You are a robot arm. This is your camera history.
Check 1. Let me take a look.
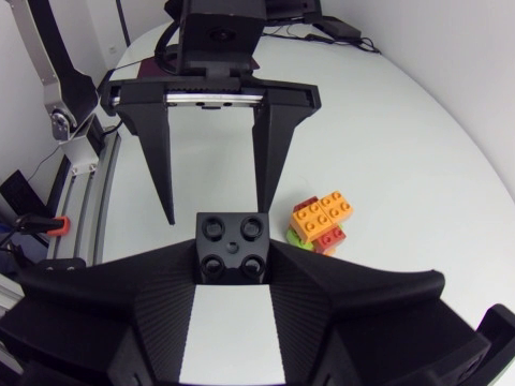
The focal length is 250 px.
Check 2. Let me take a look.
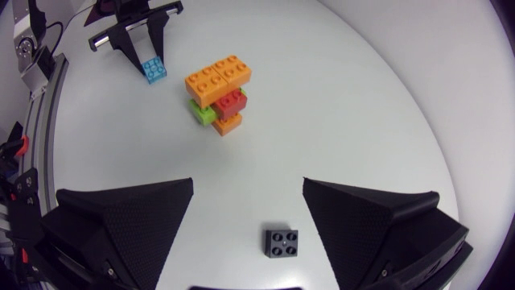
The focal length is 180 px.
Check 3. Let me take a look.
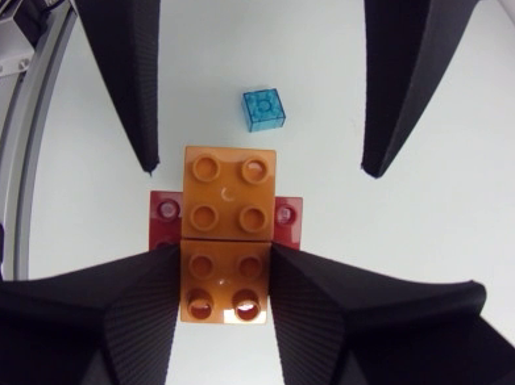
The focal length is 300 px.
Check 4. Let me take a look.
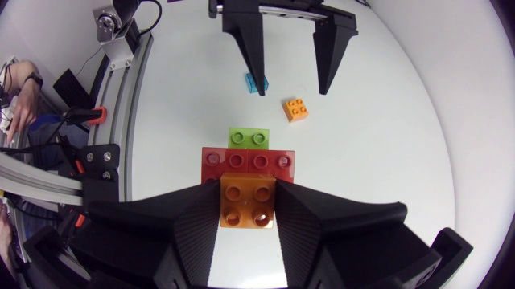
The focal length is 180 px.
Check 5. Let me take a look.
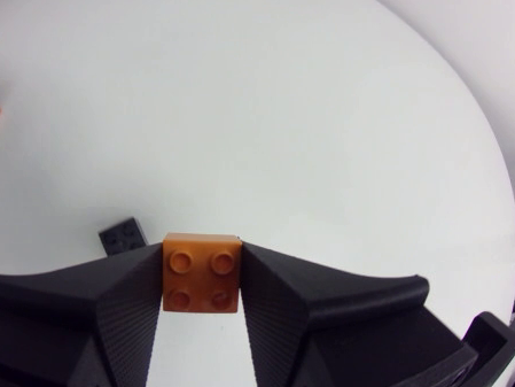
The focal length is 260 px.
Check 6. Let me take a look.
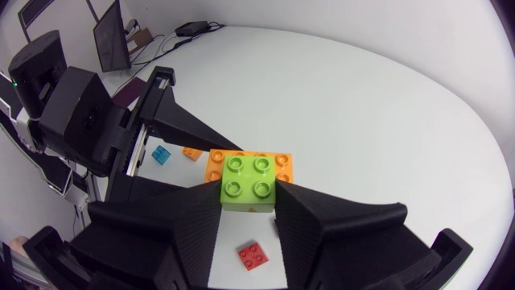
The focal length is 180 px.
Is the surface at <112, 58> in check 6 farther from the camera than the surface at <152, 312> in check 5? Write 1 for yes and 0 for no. 1
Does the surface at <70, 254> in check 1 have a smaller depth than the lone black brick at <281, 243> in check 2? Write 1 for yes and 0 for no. 0
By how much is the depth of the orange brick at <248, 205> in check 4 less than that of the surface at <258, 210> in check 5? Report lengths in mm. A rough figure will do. 121 millimeters
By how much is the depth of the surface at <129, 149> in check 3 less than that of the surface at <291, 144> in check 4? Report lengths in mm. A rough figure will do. 41 millimeters
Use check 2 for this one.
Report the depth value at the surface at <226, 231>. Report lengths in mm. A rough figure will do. 180 millimeters
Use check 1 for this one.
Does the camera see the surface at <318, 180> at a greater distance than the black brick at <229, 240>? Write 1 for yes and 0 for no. 1
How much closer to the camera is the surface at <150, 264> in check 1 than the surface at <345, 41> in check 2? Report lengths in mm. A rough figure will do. 372 millimeters
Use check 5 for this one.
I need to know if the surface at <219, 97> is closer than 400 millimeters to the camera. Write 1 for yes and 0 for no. 1
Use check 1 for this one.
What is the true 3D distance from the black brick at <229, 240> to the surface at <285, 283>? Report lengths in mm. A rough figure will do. 37 millimeters
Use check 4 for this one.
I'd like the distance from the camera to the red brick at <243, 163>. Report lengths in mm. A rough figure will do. 122 millimeters
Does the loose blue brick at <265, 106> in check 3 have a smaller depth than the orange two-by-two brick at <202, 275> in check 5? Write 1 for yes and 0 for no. 0
